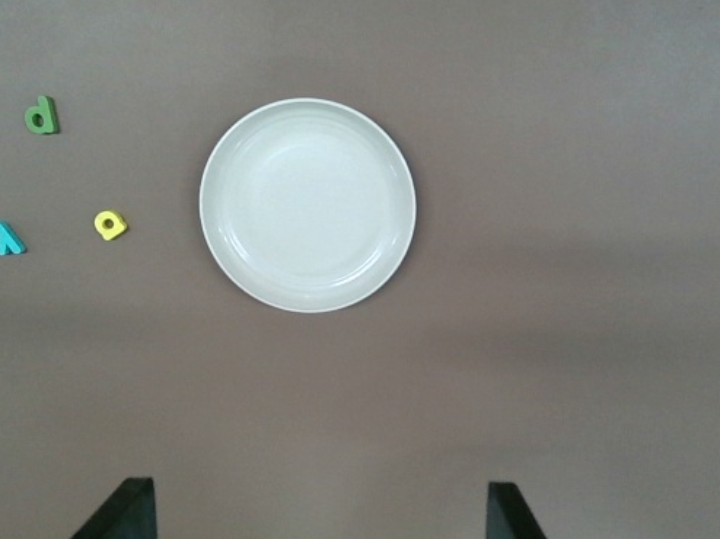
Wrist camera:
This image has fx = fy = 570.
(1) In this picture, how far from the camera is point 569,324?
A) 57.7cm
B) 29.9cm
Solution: A)
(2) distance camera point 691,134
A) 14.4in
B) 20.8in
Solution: B)
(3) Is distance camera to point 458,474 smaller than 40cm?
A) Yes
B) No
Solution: B)
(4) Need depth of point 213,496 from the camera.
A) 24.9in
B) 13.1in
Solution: A)
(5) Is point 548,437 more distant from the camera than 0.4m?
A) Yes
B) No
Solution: A)
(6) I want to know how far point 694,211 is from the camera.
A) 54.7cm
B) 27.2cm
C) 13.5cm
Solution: A)
